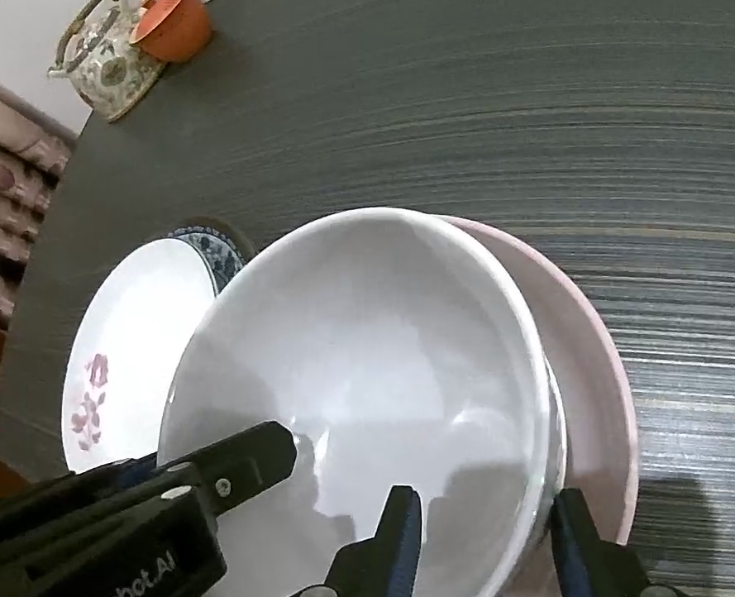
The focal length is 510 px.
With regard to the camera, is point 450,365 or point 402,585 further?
point 450,365

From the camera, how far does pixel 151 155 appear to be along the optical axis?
1.415ft

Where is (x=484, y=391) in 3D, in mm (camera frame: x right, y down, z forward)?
(35, 28, 148)

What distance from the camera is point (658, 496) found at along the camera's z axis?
5.87 inches

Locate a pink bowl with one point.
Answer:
[599,390]

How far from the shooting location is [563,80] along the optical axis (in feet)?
0.786

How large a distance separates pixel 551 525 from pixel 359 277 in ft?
0.300

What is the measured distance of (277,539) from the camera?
16.0 cm

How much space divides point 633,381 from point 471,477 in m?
0.074

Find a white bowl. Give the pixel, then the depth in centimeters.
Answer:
[368,349], 16.7 centimeters

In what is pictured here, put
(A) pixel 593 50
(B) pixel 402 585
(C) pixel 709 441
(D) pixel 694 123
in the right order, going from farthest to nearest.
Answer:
1. (A) pixel 593 50
2. (D) pixel 694 123
3. (C) pixel 709 441
4. (B) pixel 402 585

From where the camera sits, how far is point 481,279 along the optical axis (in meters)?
0.124

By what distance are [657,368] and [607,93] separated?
146 mm

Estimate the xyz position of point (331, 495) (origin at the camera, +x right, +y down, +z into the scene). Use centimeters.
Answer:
(-1.4, 6.7, 16.8)

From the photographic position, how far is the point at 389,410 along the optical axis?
0.545 feet

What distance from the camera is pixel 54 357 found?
0.407 m

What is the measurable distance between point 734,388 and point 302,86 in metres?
0.327

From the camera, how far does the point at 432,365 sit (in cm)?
15.7
